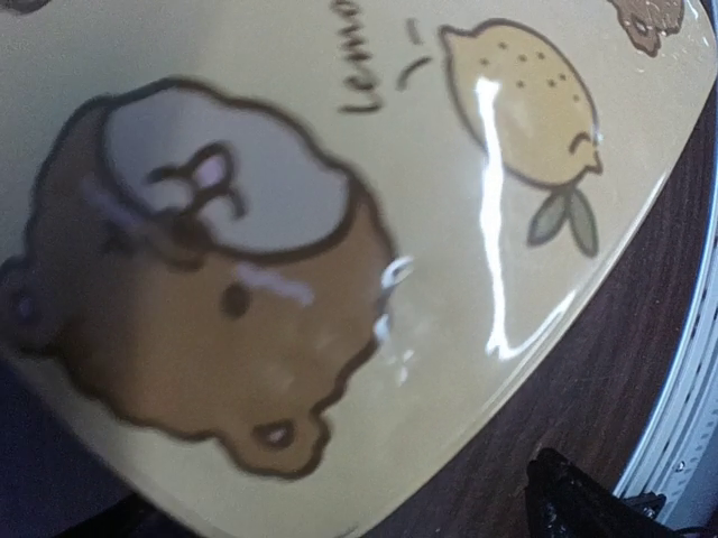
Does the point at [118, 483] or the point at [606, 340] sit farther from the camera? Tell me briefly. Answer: Probably the point at [606, 340].
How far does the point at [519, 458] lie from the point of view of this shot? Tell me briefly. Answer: Close to 0.156 metres.
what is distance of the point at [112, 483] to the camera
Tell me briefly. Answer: About 0.114 metres.
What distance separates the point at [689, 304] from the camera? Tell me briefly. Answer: Roughly 0.173 metres from the viewpoint.
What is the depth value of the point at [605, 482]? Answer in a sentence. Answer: That's 0.181 metres.
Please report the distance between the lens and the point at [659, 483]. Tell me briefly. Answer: Around 0.200 metres.
